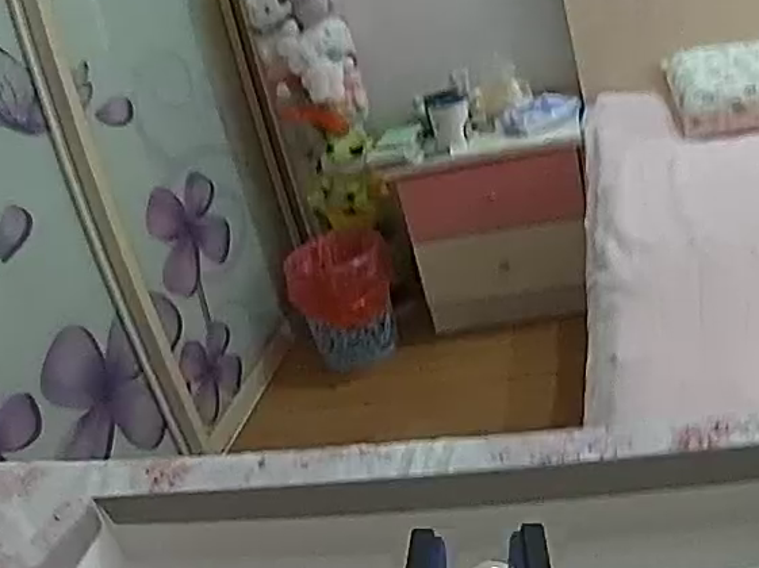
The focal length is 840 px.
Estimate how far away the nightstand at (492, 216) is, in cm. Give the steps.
True size ≈ 47.3 cm
Edge pixels: (480, 138), (510, 322)
Size in pixels = √((510 − 480)² + (322 − 138)²) = 186 px
Distance from the camera = focal length × true size / size in pixels = 840 × 47.3 / 186 = 213.6 cm
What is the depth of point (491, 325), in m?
2.14
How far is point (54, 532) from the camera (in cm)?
37.8
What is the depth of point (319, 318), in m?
2.07
